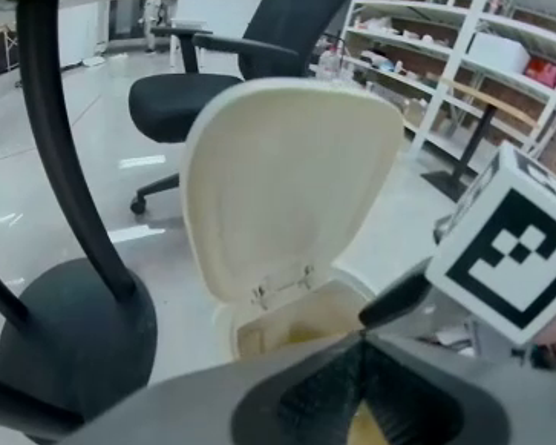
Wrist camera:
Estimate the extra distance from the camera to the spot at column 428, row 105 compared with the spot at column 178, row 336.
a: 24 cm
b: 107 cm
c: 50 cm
b: 107 cm
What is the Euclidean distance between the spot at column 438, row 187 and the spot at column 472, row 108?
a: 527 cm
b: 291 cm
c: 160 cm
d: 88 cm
d: 88 cm
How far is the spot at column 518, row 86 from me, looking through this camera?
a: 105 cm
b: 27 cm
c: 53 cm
a: 105 cm
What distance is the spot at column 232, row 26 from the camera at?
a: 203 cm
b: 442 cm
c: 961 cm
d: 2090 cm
b: 442 cm
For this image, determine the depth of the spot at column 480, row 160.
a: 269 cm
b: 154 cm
b: 154 cm
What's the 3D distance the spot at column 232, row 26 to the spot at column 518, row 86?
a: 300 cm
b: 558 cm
b: 558 cm
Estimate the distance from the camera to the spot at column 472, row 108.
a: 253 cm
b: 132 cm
b: 132 cm
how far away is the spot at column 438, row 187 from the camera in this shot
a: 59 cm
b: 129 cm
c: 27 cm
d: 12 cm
b: 129 cm
